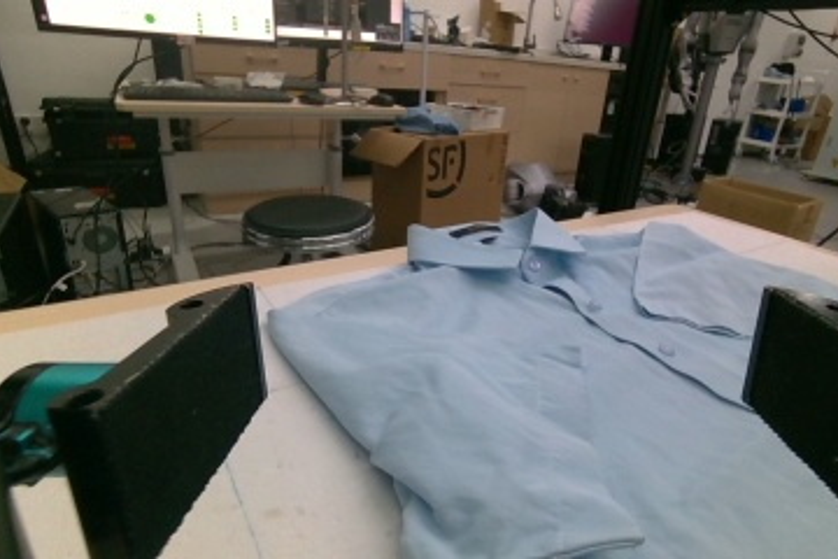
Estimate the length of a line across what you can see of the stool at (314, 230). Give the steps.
Physical size ~ 29.7 cm
Opposite edges: (243, 230), (371, 230)
Apparent size = 371 - 243 = 128 px
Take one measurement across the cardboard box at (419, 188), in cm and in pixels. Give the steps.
Physical size ~ 56.8 cm
Opposite edges: (373, 188), (503, 188)
Apparent size = 503 - 373 = 130 px
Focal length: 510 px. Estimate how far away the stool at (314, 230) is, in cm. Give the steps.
Distance from the camera = focal length * physical size / apparent size = 510 * 29.7 / 128 = 118.3 cm
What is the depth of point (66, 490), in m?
0.209
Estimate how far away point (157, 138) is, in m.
2.428
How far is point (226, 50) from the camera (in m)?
2.194
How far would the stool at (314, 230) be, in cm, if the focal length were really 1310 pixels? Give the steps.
Distance from the camera = focal length * physical size / apparent size = 1310 * 29.7 / 128 = 304.0 cm
